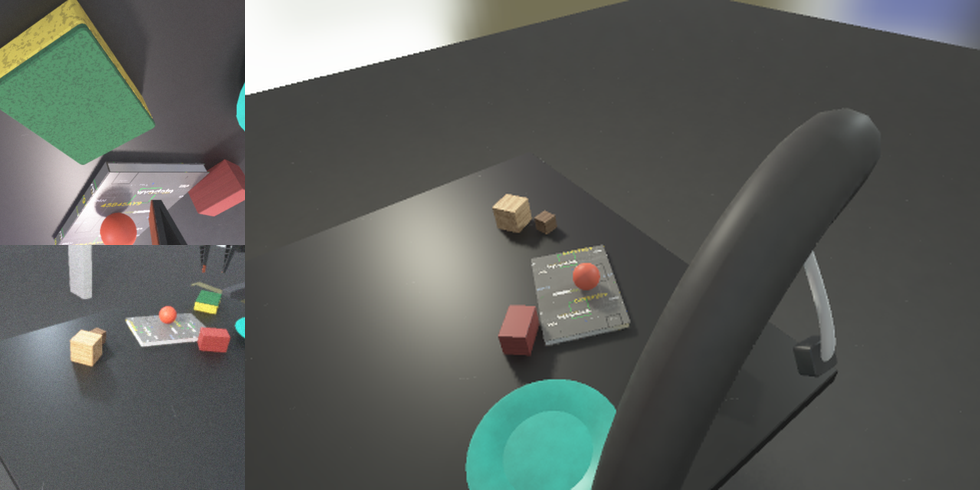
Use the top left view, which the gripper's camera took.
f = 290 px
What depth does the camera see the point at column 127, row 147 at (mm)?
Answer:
310 millimetres, roughly.
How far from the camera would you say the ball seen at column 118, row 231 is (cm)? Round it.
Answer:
I'd estimate 36 centimetres.
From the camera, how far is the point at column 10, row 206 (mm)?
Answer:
Roughly 331 millimetres.
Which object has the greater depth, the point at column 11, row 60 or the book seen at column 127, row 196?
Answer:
The book seen at column 127, row 196, it's more distant.
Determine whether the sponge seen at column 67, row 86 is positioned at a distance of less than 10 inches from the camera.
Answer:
yes
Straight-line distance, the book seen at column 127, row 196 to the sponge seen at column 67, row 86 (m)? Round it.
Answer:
My estimate is 0.23 metres.
